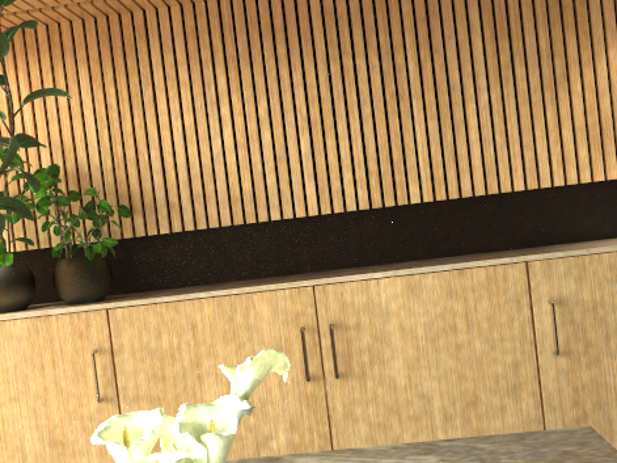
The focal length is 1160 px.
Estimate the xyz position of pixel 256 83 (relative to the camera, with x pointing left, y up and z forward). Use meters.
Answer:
(0.33, 0.93, 7.39)

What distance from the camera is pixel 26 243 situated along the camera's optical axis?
736 centimetres

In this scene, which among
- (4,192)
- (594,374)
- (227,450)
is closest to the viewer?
(227,450)

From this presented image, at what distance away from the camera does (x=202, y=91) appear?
291 inches

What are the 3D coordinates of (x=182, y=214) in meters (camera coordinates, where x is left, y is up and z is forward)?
(0.83, 0.11, 7.63)

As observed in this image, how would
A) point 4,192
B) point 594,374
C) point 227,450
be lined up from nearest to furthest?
1. point 227,450
2. point 594,374
3. point 4,192

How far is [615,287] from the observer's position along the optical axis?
22.1 ft

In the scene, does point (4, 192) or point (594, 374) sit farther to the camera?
point (4, 192)

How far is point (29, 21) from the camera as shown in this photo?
4924mm

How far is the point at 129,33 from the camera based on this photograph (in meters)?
7.41

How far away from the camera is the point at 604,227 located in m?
7.54

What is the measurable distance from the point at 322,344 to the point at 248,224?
1.17 meters

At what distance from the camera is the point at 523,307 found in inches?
266

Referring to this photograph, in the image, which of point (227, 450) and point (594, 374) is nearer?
point (227, 450)

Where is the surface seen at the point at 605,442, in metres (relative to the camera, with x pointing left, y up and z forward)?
(-0.82, -0.59, 3.29)

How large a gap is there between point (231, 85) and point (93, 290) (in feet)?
5.14

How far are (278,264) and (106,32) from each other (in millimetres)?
1859

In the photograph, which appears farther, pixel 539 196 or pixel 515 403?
pixel 539 196

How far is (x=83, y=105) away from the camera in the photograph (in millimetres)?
7433

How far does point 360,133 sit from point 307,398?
1812 mm

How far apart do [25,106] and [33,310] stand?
4.50ft

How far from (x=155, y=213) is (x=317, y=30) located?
1.54 meters

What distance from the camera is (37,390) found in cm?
687
